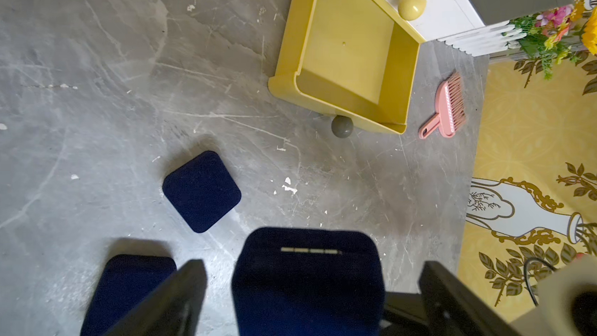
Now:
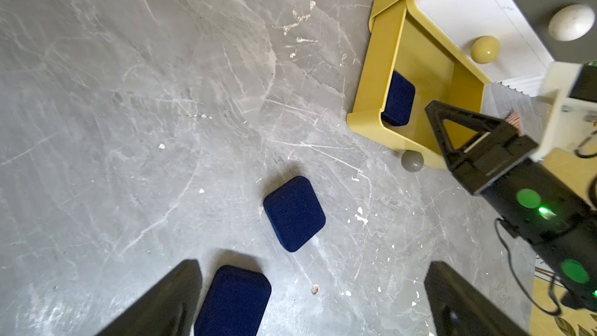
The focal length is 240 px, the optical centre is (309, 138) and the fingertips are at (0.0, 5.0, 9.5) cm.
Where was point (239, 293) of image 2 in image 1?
[137, 281]
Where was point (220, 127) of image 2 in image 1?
[92, 99]
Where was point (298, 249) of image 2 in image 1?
[208, 228]
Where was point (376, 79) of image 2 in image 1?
[294, 38]
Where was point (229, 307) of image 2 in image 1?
[125, 298]
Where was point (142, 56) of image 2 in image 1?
out of view
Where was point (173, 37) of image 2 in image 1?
out of view
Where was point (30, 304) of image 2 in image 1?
out of view
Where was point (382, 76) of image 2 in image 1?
[300, 34]
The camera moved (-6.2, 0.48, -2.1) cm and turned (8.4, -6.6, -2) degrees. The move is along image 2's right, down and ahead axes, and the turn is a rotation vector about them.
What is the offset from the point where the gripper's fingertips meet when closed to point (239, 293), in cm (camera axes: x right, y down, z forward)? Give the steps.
Match in image 1: (137, 281)
Lens distortion: small
With the camera's turn undone = (137, 281) rotated by (-8.4, 6.6, 2) degrees = (156, 314)
Shift in x = 156 - 239 = -83 px
Pixels from centre = 156 - 309 = -153 px
Depth = (focal length * move right - pixels from centre * move ahead) / shift = (240 * (-6.2) - (-153) * (-2.1)) / (-83) = (-1488 - 321.3) / (-83) = -1809.3 / (-83) = 21.8 cm
Right of the camera ~ -6.4 cm
Down from the camera ~ 13.2 cm
From the fingertips = (right, down, depth) - fingertips = (-6.4, 13.2, 21.8) - (0.0, 5.0, 9.5) = (-6.4, 8.2, 12.3) cm
Would the fingertips close on that exact spot? no
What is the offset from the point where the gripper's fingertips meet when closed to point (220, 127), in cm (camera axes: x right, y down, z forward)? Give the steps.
Match in image 1: (92, 99)
Lens distortion: small
With the camera's turn undone = (92, 99) rotated by (-8.4, 6.6, 2) degrees = (141, 130)
Shift in x = 141 - 220 = -79 px
Pixels from centre = 141 - 309 = -168 px
Depth = (focal length * move right - pixels from centre * move ahead) / shift = (240 * (-6.2) - (-168) * (-2.1)) / (-79) = (-1488 - 352.8) / (-79) = -1840.8 / (-79) = 23.3 cm
Right of the camera = (x - centre x) * depth / focal length = (220 - 309) * 23.3 / 240 = -8.6 cm
Down from the camera = (y - centre y) * depth / focal length = (127 - 138) * 23.3 / 240 = -1.1 cm
From the fingertips = (right, down, depth) - fingertips = (-8.6, -1.1, 23.3) - (0.0, 5.0, 9.5) = (-8.6, -6.1, 13.8) cm
Would the fingertips close on that exact spot? no
